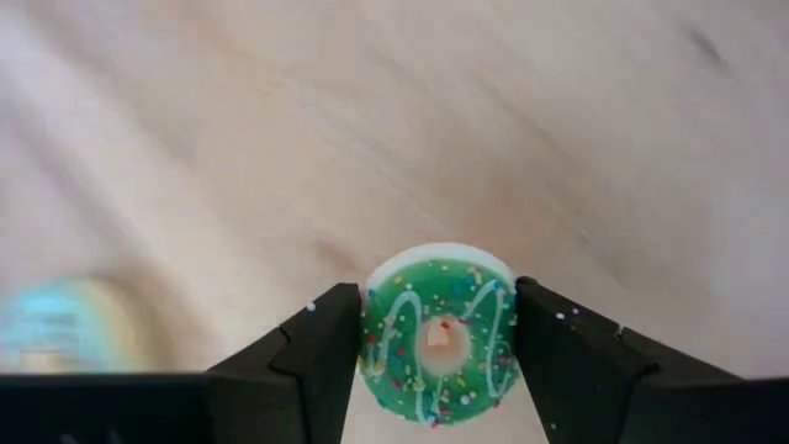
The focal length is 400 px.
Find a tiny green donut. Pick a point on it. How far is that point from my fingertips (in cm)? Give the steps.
Where the fingertips would meet: at (435, 292), depth ≈ 10.9 cm
Tiny green donut: at (439, 371), depth ≈ 9.2 cm
Ahead = object depth − fingertip depth = 9.2 − 10.9 = -1.7 cm
Right of the fingertips ≈ -0.1 cm
Down from the fingertips ≈ 1.5 cm
Distance = √(ahead² + right² + down²) = √((-1.7)² + (-0.1)² + 1.5²) = 2.3 cm
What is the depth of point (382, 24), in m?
0.139
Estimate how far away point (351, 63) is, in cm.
14.5
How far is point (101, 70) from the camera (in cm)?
19.1
